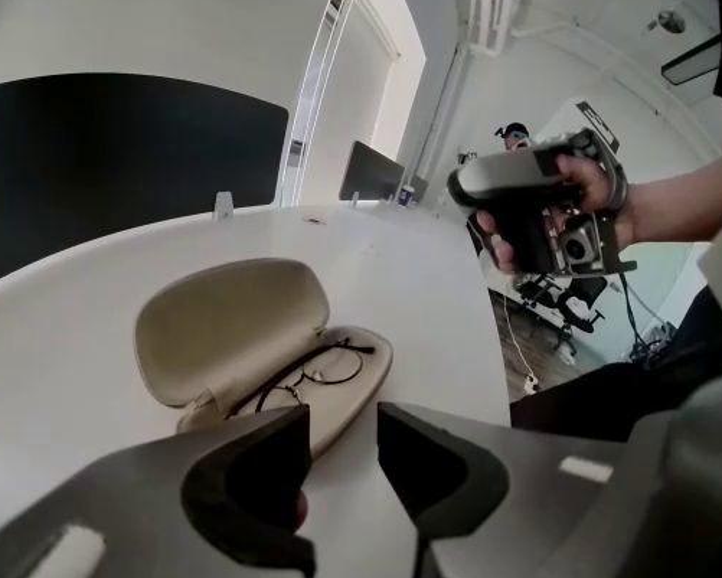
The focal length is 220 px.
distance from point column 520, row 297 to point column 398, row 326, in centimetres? about 298.2 cm
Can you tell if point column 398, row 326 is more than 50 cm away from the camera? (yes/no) no
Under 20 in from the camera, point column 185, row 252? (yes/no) yes
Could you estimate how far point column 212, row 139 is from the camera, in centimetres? about 30.3 cm
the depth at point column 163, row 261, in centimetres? about 23.7 cm
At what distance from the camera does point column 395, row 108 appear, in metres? about 1.248 m
